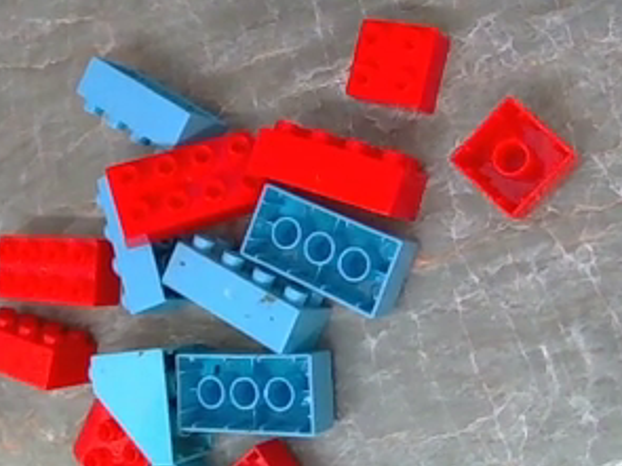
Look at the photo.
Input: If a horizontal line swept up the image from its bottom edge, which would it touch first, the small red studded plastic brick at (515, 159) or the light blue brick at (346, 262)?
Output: the light blue brick
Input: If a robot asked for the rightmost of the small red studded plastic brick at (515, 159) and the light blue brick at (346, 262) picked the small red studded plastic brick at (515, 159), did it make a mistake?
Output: no
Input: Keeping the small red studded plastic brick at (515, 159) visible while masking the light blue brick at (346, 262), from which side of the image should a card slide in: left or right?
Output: left
